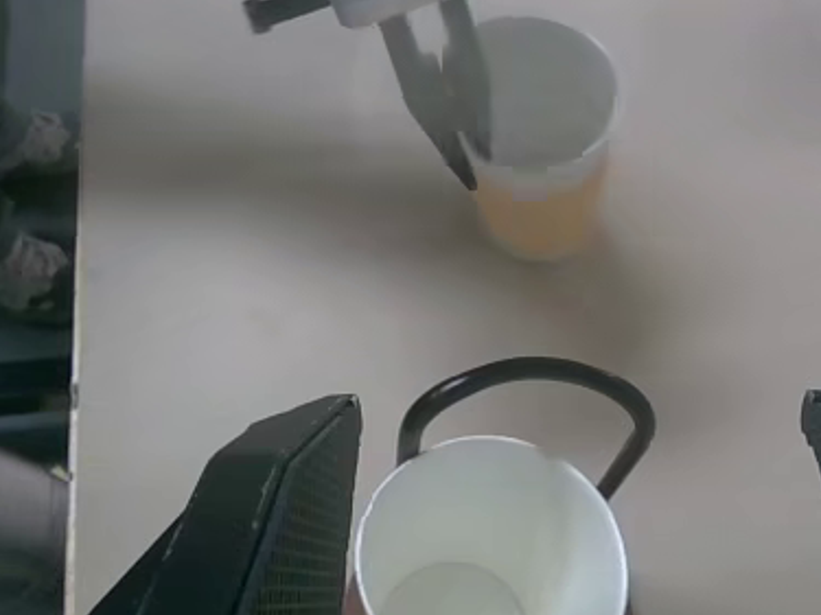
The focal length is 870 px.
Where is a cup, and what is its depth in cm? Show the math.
Location: (552, 88)
Opposite edges: (531, 260), (552, 22)
Size in the image = √((552 - 531)² + (260 - 22)²) = 239 px
Actual size ≈ 9.9 cm
Distance from the camera = focal length · actual size / size in the image = 870 · 9.9 / 239 = 36.0 cm
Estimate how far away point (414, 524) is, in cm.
28.0
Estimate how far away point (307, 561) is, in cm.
7.9
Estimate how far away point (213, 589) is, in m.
0.065
